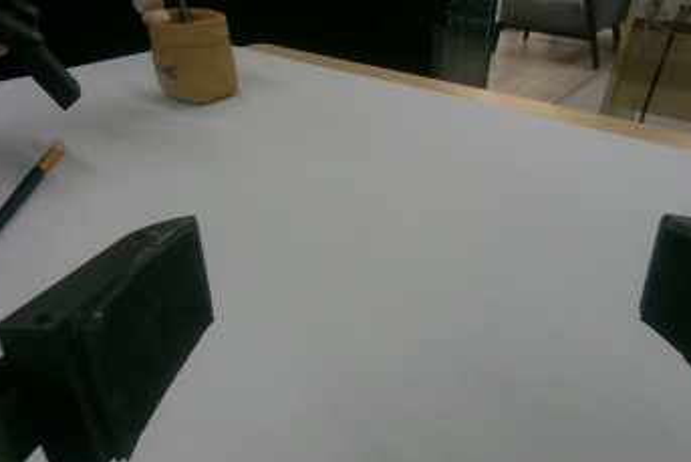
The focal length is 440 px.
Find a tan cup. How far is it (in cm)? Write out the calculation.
Position in the image: (192, 45)
Edges: (153, 63), (230, 48)
Span in pixels = √((230 - 153)² + (63 - 48)²) = 78 px
True span ≈ 7.7 cm
Depth = focal length × true span / span in pixels = 440 × 7.7 / 78 = 43.4 cm
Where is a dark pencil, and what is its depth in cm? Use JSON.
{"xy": [31, 180], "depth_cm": 30.8}
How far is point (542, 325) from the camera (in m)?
0.208
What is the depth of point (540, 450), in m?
0.158
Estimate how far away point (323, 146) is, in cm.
37.1
